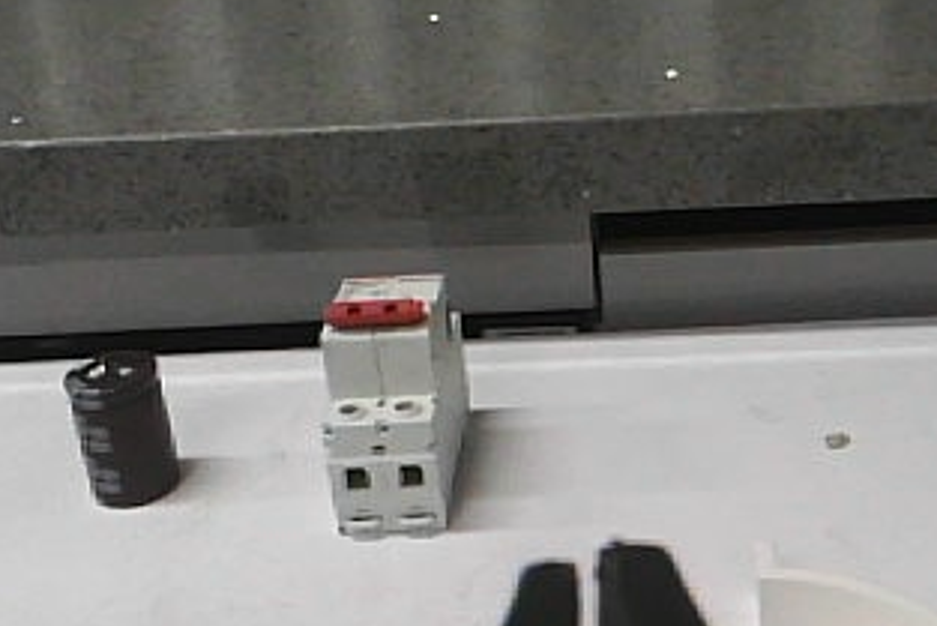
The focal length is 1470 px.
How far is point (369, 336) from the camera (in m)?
0.46
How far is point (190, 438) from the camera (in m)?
0.54
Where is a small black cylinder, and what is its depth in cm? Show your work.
Position in the image: (118, 402)
Edge pixels: (105, 354), (142, 505)
Apparent size = √((142 - 105)² + (505 - 354)²) = 155 px
Physical size ≈ 5.3 cm
Distance = focal length × physical size / apparent size = 1470 × 5.3 / 155 = 50.3 cm
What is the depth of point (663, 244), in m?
0.59
